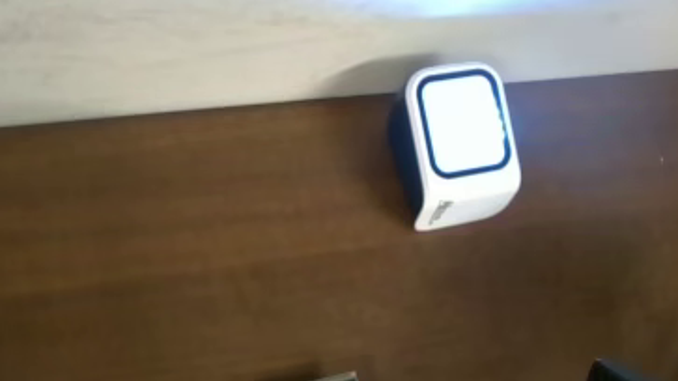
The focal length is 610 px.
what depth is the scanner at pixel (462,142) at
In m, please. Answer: 0.507
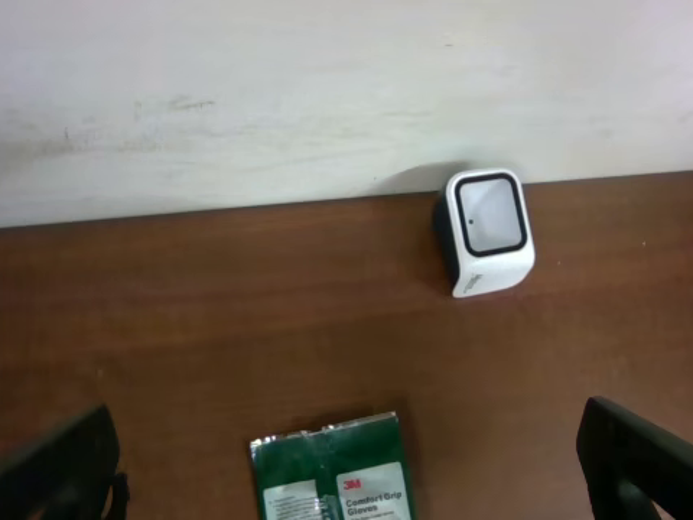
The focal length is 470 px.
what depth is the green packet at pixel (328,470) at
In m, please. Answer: 0.438
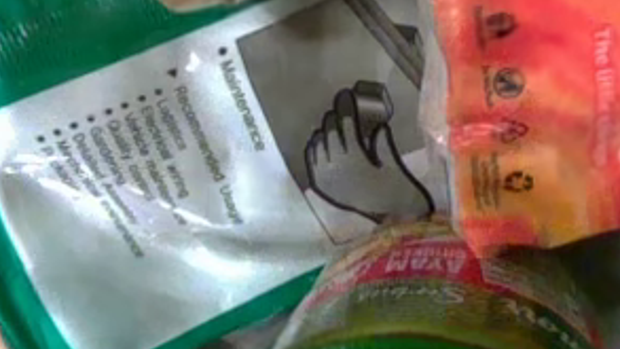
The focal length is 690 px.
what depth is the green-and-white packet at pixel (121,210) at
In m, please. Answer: 0.149
